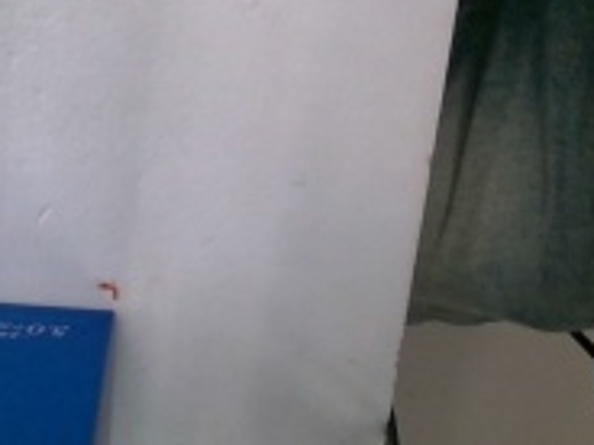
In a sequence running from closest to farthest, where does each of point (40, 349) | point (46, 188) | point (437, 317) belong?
point (40, 349) → point (46, 188) → point (437, 317)

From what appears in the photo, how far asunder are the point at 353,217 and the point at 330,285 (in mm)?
35

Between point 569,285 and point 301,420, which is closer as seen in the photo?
point 301,420

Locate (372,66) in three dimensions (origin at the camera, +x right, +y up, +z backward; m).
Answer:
(0.033, 0.070, -0.322)

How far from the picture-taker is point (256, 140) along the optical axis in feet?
1.05

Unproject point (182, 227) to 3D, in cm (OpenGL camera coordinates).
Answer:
(-5.4, -0.2, -32.4)

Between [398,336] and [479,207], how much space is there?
0.11 meters

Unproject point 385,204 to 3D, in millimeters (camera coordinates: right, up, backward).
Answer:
(41, 8, -339)

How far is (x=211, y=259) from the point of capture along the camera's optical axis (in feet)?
1.08

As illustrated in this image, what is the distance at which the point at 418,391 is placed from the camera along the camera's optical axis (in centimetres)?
107.5

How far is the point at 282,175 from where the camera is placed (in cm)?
32.7

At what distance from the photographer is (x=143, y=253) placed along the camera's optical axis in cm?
32.3

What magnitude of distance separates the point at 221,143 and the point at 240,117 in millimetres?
14

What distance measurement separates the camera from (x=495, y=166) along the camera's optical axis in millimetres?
427

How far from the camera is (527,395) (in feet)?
3.67

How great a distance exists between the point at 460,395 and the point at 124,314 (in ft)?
2.82

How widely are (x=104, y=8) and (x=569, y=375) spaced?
40.29 inches

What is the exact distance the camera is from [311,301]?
345mm

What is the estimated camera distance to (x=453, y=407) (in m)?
1.10

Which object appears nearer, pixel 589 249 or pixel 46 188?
pixel 46 188

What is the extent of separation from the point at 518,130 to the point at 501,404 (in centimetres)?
78.8

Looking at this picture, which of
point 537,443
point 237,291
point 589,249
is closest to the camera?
point 237,291

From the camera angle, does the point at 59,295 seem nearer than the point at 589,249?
Yes
